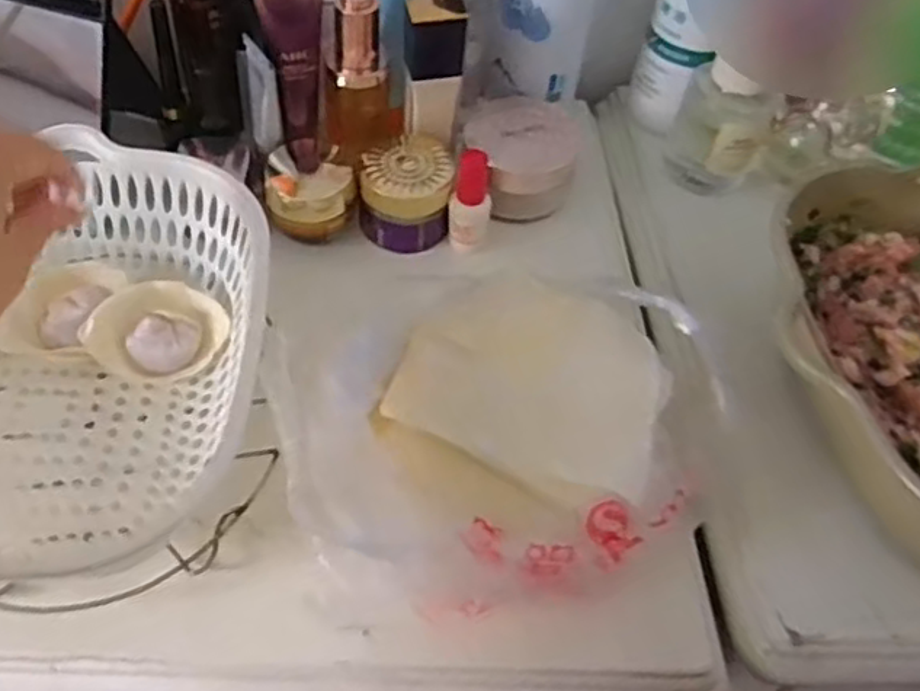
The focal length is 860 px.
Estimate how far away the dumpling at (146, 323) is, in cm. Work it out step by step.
Edges: (82, 329), (230, 329)
True size ≈ 7.2 cm
Apparent size = 230 - 82 = 148 px
Distance = focal length · true size / apparent size = 860 · 7.2 / 148 = 41.8 cm
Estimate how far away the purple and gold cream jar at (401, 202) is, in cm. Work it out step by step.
Edges: (407, 136), (407, 255)
True size ≈ 6.9 cm
Apparent size = 255 - 136 = 119 px
Distance = focal length · true size / apparent size = 860 · 6.9 / 119 = 49.9 cm
